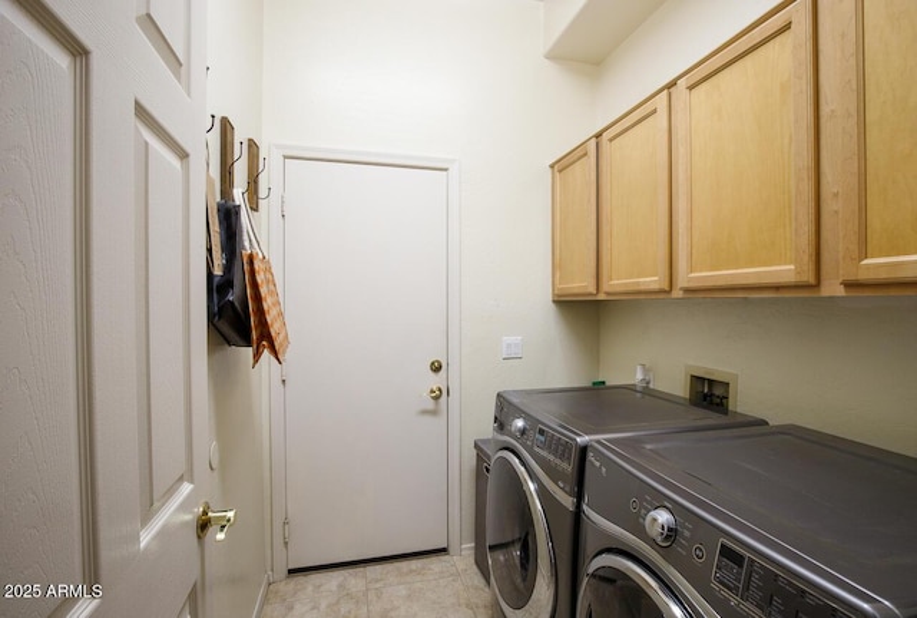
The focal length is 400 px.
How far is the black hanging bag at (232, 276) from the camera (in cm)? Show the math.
Edge pixels: (219, 201), (232, 346)
True size: about 38.3 cm
Size in the image = sqrt((232 - 219)^2 + (346 - 201)^2) = 146 px
Distance = focal length * true size / size in the image = 400 * 38.3 / 146 = 104.9 cm
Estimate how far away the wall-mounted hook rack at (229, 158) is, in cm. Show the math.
Edge pixels: (227, 117), (227, 201)
True size: about 26.4 cm
Size in the image = 201 - 117 = 84 px
Distance = focal length * true size / size in the image = 400 * 26.4 / 84 = 125.7 cm
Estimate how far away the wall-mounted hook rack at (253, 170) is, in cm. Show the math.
Edge pixels: (253, 138), (253, 211)
True size: about 30.3 cm
Size in the image = 211 - 138 = 73 px
Distance = focal length * true size / size in the image = 400 * 30.3 / 73 = 166.0 cm
